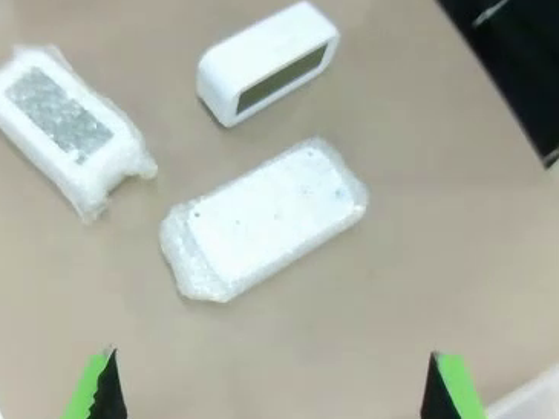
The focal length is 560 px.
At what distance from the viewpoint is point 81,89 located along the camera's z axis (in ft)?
1.565

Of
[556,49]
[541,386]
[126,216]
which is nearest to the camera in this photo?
[541,386]

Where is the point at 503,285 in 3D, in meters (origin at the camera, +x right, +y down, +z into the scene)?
(0.209, 0.070, 0.491)

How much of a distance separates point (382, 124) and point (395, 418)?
0.278 metres

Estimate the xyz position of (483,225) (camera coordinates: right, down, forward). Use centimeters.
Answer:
(19.5, 1.5, 51.2)

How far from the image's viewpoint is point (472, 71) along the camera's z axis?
58.0cm

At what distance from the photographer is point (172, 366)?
0.445 meters

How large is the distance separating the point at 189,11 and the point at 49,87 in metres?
0.190

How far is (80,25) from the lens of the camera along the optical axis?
1.861 ft

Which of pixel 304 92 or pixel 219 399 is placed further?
pixel 304 92

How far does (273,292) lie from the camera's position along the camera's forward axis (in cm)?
47.4

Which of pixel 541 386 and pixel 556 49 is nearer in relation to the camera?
pixel 541 386

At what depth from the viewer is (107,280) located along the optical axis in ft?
1.533

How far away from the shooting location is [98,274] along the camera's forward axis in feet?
1.536

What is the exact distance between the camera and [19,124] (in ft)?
1.492

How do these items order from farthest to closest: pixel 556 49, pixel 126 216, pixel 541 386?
pixel 556 49, pixel 126 216, pixel 541 386

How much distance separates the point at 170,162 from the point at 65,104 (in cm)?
11.2

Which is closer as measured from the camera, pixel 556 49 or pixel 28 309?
pixel 28 309

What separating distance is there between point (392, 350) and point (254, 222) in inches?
6.35

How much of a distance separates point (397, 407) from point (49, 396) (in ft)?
0.961

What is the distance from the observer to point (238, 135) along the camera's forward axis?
0.528 m

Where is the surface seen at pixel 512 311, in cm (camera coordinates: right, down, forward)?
(21.6, 9.3, 48.2)

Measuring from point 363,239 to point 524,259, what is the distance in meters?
0.162
